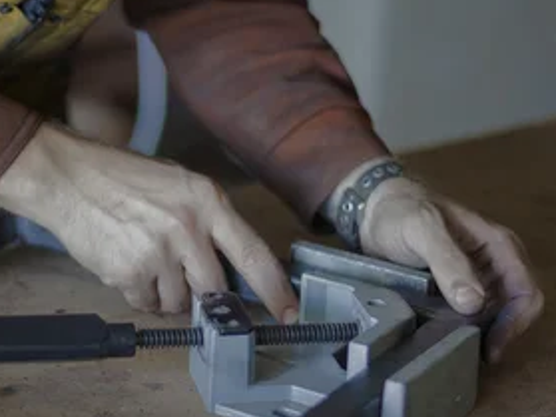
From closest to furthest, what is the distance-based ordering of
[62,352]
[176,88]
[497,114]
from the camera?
[62,352], [176,88], [497,114]

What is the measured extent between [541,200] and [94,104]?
0.46 m

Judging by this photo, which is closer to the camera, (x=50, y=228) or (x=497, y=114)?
(x=50, y=228)

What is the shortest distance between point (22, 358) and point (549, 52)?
240cm

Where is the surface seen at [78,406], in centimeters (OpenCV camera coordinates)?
(-13, 13, 89)

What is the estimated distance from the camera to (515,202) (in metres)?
1.36

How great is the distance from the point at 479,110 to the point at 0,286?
6.82ft

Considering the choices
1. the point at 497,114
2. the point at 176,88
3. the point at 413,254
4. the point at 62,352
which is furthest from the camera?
the point at 497,114

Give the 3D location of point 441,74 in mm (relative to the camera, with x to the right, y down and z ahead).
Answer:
(343, -281, 2934)

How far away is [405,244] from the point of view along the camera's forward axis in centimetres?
108

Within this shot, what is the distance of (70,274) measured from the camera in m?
1.10

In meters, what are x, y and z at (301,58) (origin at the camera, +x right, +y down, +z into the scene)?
(0.02, -0.14, 1.25)

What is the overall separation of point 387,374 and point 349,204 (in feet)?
1.02

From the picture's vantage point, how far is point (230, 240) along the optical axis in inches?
39.4

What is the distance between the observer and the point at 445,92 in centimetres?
296

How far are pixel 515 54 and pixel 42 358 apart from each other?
2.31 m

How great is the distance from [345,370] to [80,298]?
0.24 m

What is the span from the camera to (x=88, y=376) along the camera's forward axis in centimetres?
93

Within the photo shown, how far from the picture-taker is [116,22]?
63.1 inches

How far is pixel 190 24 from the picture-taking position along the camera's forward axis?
1.28 metres

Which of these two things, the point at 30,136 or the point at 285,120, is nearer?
the point at 30,136

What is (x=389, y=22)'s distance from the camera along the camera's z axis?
2.80 m

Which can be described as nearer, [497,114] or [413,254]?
[413,254]
